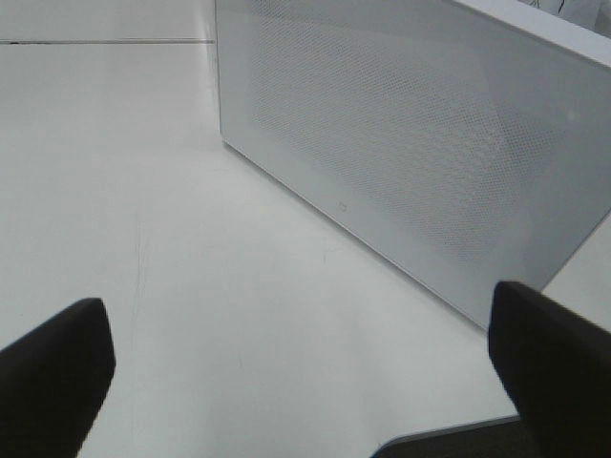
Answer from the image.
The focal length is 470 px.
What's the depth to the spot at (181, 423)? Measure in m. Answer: 0.345 m
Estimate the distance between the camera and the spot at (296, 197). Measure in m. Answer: 0.504 m
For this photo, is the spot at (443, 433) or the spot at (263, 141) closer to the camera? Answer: the spot at (443, 433)
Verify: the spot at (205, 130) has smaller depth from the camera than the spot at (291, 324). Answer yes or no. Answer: no
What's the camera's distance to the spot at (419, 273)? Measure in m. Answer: 0.431 m
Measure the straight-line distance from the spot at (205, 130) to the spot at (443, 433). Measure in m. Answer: 0.403 m
